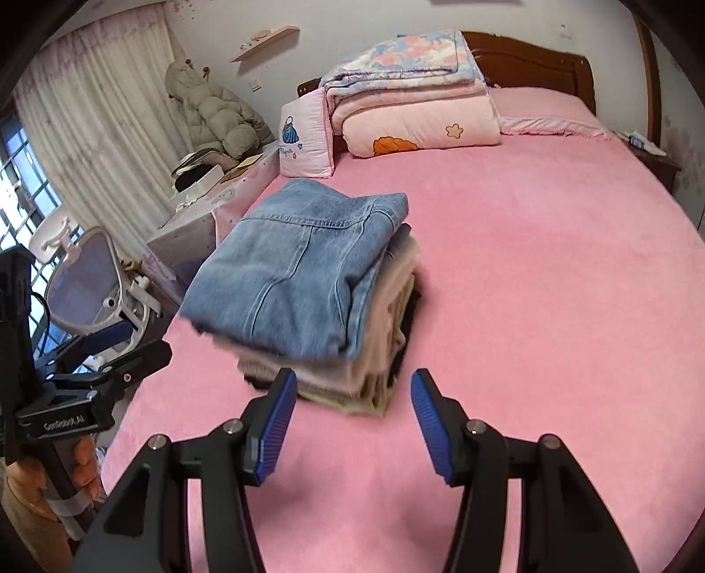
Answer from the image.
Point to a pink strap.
There isn't a pink strap in this view.
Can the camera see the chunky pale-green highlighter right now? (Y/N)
N
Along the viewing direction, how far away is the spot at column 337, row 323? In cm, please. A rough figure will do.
24 centimeters
